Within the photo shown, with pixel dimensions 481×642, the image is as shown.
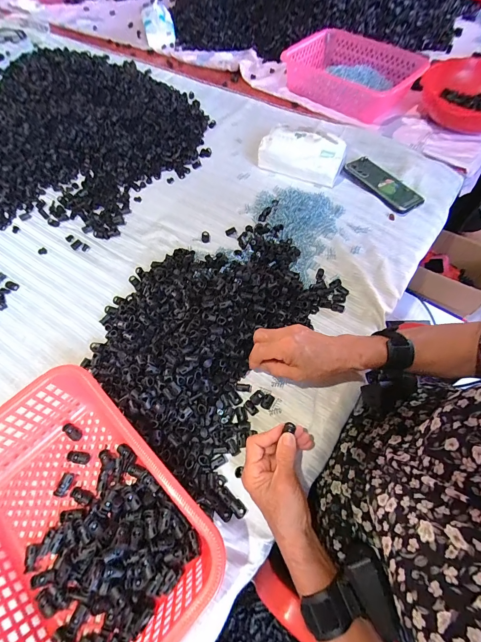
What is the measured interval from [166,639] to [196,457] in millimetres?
155

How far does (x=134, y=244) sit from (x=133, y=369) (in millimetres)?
259

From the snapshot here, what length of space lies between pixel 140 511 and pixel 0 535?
6.73 inches

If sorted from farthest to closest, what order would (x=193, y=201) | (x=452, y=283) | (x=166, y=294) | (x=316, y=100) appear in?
(x=452, y=283), (x=316, y=100), (x=193, y=201), (x=166, y=294)

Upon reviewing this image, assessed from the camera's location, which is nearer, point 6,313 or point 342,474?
point 342,474

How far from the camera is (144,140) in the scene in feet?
2.126

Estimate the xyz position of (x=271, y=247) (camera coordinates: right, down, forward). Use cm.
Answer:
(5.3, -12.5, 52.4)

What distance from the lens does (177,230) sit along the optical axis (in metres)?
0.571

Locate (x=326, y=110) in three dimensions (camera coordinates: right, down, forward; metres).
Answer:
(0.212, -0.516, 0.761)

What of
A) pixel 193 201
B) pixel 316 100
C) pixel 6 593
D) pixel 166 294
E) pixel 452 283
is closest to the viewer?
pixel 6 593

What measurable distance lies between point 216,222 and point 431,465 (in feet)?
1.628

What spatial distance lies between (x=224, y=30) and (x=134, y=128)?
539mm

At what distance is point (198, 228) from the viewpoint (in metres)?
0.569

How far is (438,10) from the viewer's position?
106.7cm

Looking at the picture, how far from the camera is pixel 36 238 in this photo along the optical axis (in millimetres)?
578

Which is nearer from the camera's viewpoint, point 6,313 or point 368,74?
point 6,313

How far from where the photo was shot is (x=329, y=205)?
58.8 cm

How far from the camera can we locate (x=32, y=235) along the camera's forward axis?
0.581 metres

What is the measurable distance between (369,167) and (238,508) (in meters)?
0.666

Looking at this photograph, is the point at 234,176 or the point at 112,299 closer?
the point at 112,299

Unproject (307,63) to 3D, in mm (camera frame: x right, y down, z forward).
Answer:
(174, -669, 806)

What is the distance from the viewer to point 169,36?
90.4cm

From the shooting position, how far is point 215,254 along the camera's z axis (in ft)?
1.747
